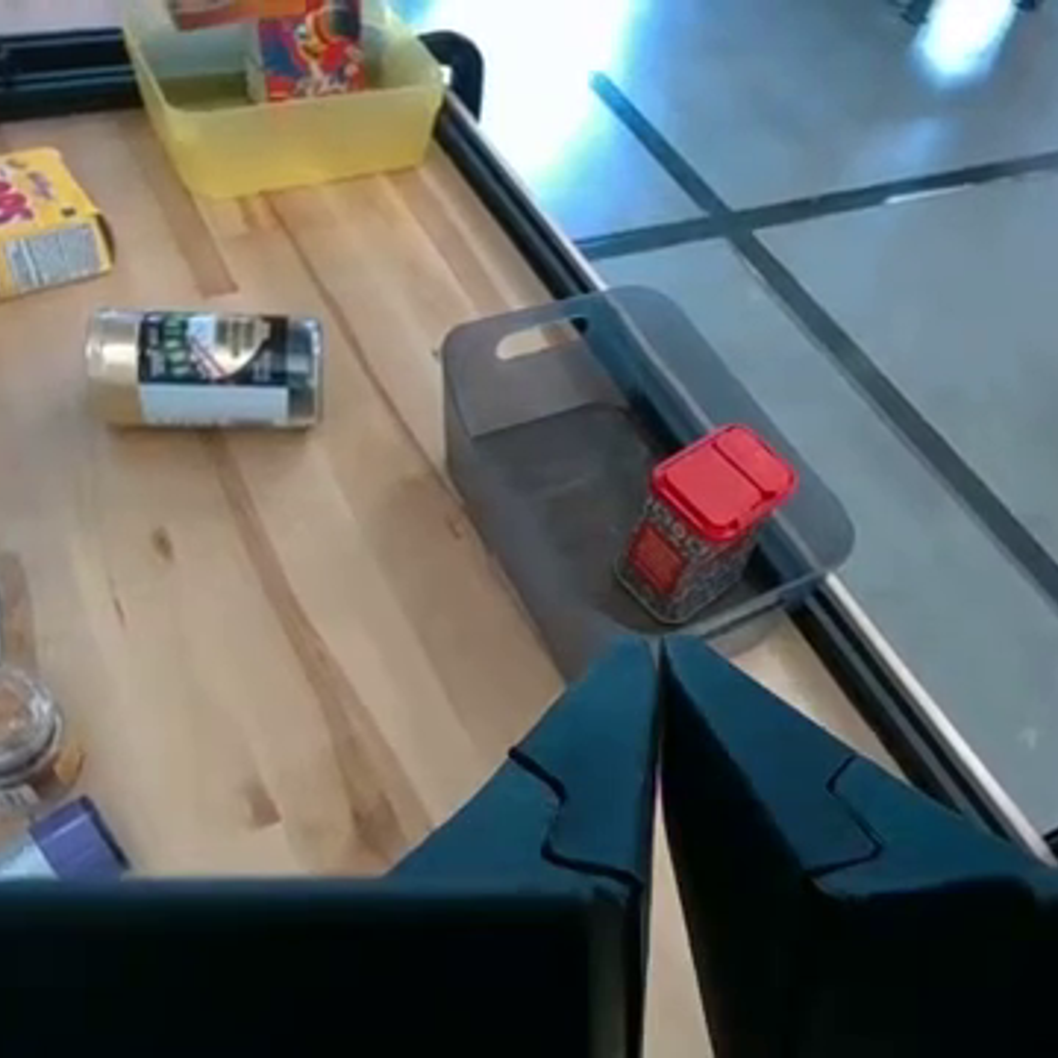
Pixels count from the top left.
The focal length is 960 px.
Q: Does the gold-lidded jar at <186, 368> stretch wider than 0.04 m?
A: yes
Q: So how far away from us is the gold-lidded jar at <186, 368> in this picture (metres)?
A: The depth of the gold-lidded jar at <186, 368> is 0.470 m.
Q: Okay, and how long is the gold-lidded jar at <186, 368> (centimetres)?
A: The length of the gold-lidded jar at <186, 368> is about 11.1 cm.
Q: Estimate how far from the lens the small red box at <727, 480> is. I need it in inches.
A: Measured from the camera, the small red box at <727, 480> is 17.6 in away.
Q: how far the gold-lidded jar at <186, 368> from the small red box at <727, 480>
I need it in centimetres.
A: From the gold-lidded jar at <186, 368> to the small red box at <727, 480> it is 26.9 cm.
